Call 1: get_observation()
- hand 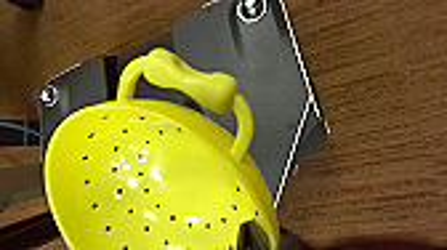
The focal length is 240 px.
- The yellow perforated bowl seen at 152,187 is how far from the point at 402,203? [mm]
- ~700 mm
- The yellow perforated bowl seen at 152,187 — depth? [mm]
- ~148 mm
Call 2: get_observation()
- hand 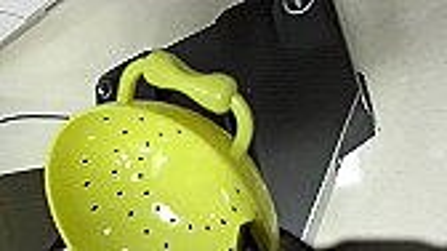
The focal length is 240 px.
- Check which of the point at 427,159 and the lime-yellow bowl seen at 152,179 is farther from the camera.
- The point at 427,159
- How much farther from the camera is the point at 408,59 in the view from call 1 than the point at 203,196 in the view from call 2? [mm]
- 437 mm
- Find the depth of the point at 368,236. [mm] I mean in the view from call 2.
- ~645 mm
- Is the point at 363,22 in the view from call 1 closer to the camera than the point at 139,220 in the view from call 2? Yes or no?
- No
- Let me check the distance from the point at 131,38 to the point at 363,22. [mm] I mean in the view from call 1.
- ~731 mm
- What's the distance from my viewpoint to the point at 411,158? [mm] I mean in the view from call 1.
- ~601 mm
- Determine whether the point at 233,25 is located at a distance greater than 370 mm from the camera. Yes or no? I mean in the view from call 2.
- Yes
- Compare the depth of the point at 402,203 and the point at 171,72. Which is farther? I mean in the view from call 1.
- The point at 402,203
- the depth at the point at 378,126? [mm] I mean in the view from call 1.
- ~628 mm
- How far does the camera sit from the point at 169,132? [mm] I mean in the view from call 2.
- ~150 mm
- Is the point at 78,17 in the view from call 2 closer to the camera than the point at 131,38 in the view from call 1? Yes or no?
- No
